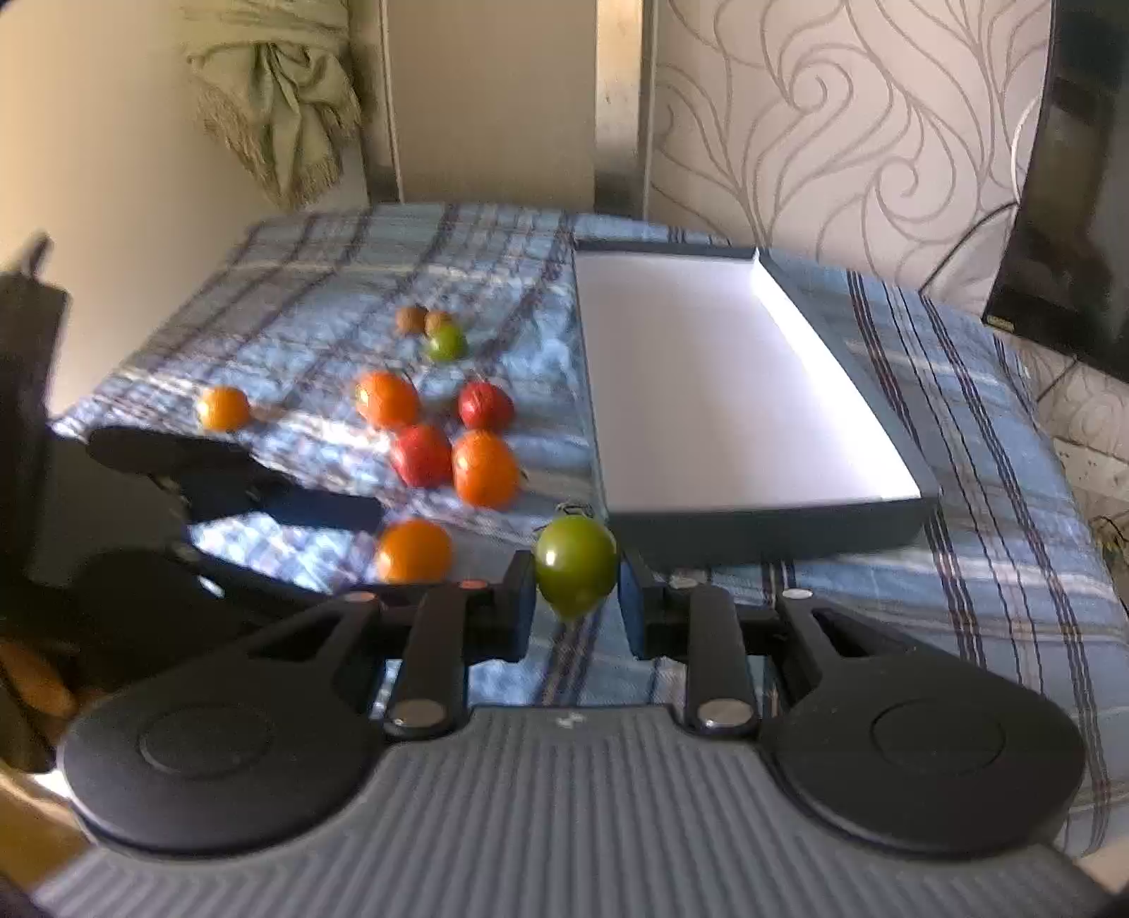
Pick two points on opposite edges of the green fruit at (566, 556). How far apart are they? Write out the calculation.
True size ≈ 2.4 cm
Edges: (542, 531), (605, 595)
Size in the image = sqrt((605 - 542)^2 + (595 - 531)^2) = 90 px
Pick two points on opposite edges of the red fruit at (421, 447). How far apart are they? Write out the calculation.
True size ≈ 3.2 cm
Edges: (421, 424), (421, 486)
Size in the image = 486 - 424 = 62 px
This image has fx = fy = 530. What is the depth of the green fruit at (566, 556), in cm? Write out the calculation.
Distance from the camera = focal length * true size / size in the image = 530 * 2.4 / 90 = 14.1 cm
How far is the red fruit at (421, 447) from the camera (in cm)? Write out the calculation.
Distance from the camera = focal length * true size / size in the image = 530 * 3.2 / 62 = 27.4 cm
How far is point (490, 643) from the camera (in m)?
0.090
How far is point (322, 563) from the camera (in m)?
0.222
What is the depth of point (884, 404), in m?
0.272
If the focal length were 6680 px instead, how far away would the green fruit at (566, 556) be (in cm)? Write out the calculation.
Distance from the camera = focal length * true size / size in the image = 6680 * 2.4 / 90 = 178.1 cm
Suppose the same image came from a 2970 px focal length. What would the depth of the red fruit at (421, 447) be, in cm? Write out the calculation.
Distance from the camera = focal length * true size / size in the image = 2970 * 3.2 / 62 = 153.3 cm
